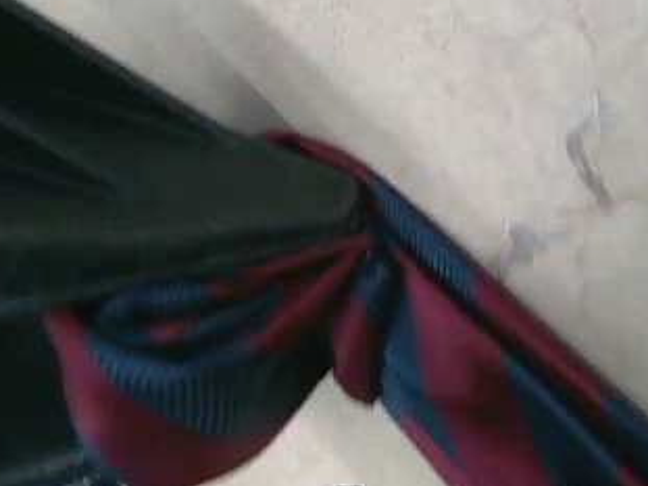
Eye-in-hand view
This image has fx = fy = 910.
- How far does the camera sit from the spot at 580,136?
- 13 cm
- How far does the camera sit from the spot at 403,328?
- 17 cm
- How far does the camera sit from the spot at 248,391?
- 16 cm
- How far does the camera sit from the spot at 5,69?
- 17 cm
- How far does the camera sit from the spot at 492,51?
- 13 cm
